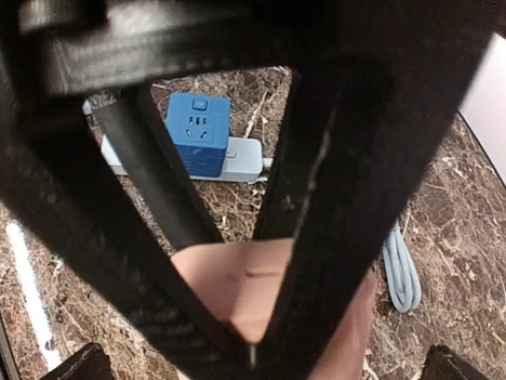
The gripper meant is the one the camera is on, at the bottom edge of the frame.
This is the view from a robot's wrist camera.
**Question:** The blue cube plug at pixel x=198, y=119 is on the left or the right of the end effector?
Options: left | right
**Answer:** left

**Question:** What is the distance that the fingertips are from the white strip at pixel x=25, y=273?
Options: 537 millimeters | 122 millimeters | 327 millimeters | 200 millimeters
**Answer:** 327 millimeters

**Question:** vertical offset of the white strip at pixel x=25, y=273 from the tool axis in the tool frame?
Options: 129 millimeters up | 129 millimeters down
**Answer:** 129 millimeters down

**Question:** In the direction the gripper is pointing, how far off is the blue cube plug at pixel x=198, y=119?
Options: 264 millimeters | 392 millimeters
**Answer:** 264 millimeters

